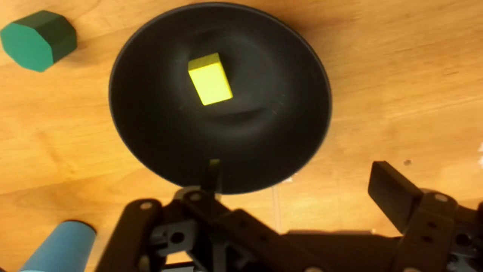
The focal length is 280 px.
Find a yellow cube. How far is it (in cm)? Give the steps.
Pixel: (211, 81)
Endpoints: (201, 57), (217, 102)
Size in the image = sqrt((217 - 201)^2 + (102 - 57)^2) = 48 px
True size: about 4.2 cm
Distance = focal length * true size / size in the image = 280 * 4.2 / 48 = 24.5 cm
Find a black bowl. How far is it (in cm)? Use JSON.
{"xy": [264, 132], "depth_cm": 29.0}
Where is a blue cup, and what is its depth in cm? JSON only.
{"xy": [62, 247], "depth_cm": 37.2}
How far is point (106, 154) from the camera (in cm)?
33.7
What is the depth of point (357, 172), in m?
0.339
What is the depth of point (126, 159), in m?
0.340
